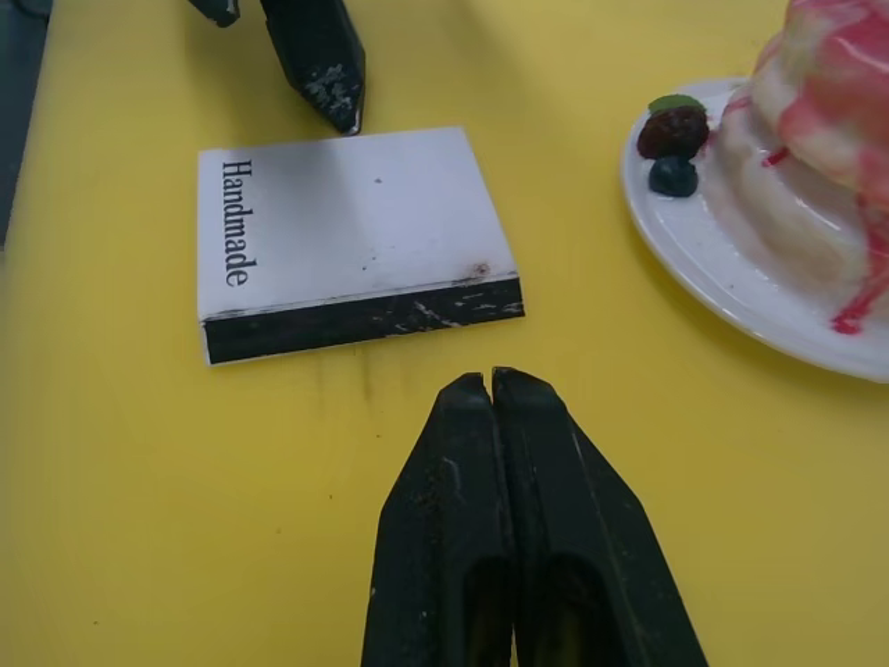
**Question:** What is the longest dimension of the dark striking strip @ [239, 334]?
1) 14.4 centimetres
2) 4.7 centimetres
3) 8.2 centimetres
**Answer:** 3)

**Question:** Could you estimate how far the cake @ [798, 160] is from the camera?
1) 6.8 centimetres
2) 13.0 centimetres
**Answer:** 2)

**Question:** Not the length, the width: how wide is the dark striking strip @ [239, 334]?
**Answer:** 1.0 centimetres

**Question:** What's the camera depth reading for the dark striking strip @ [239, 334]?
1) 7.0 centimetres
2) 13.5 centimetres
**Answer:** 2)

